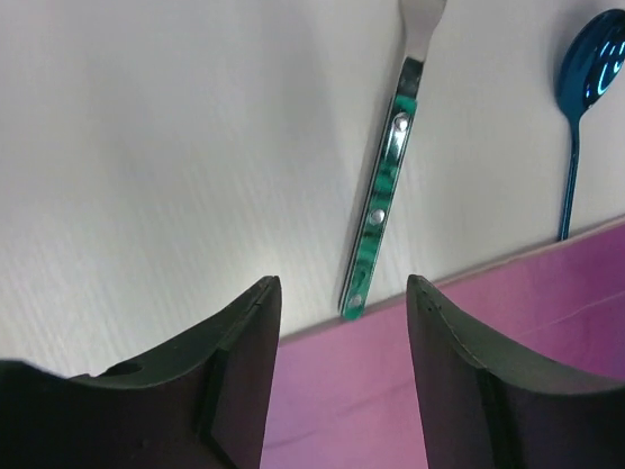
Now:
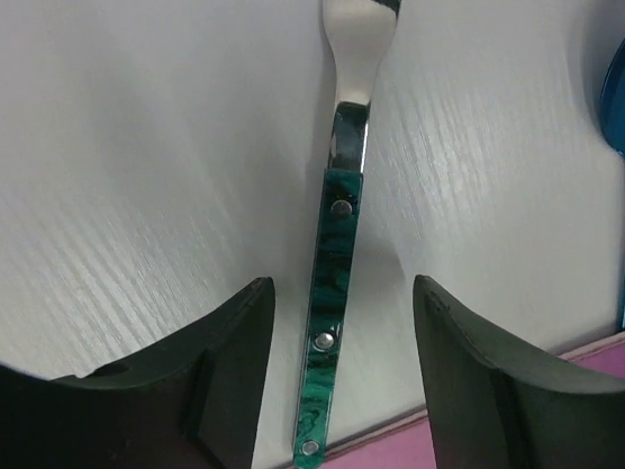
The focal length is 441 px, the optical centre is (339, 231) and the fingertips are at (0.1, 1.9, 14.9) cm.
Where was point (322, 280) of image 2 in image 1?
[382, 171]
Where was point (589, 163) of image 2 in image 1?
[546, 122]
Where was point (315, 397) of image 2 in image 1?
[364, 260]
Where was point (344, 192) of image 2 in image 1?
[404, 111]
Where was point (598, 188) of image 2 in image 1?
[551, 138]
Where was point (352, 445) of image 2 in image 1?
[381, 307]
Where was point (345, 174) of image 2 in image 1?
[406, 100]
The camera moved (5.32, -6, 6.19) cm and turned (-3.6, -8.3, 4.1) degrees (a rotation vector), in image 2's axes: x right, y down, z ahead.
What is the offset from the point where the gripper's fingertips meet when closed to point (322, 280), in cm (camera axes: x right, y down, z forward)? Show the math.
Match in image 1: (382, 171)
Lens distortion: small
With the camera's turn undone = (382, 171) rotated by (3.6, 8.3, -4.1) degrees = (443, 135)
Shift in y = 135 - 280 = -145 px
Pixels from centre = 135 - 231 = -96 px
Depth = (focal length · move down - pixels from centre · move ahead) / shift = (441 · (-6) - (-96) · 6.19) / (-145) = (-2646 - (-594.24)) / (-145) = -2051.76 / (-145) = 14.2 cm
Right of the camera = (x - centre x) · depth / focal length = (322 - 339) · 14.2 / 441 = -0.5 cm
Down from the camera = (y - centre y) · depth / focal length = (280 - 231) · 14.2 / 441 = 1.6 cm
Offset = (right, down, depth) - fingertips = (-0.5, 1.6, 14.2) - (0.1, 1.9, 14.9) = (-0.6, -0.3, -0.7) cm
Between the fingers? yes
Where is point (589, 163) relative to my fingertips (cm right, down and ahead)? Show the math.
Match in image 1: (546, 122)
Lens distortion: small
With the camera's turn undone = (546, 122) rotated by (3.6, 8.3, -4.1) degrees = (625, 63)
Shift in y = 63 - 163 = -100 px
Pixels from centre = 63 - 231 = -168 px
Depth = (focal length · move down - pixels from centre · move ahead) / shift = (441 · (-6) - (-168) · 6.19) / (-100) = (-2646 - (-1039.92)) / (-100) = -1606.08 / (-100) = 16.1 cm
Right of the camera = (x - centre x) · depth / focal length = (589 - 339) · 16.1 / 441 = 9.1 cm
Down from the camera = (y - centre y) · depth / focal length = (163 - 231) · 16.1 / 441 = -2.5 cm
Offset = (right, down, depth) - fingertips = (9.1, -2.5, 16.1) - (0.1, 1.9, 14.9) = (9.0, -4.4, 1.2) cm
Between the fingers? no
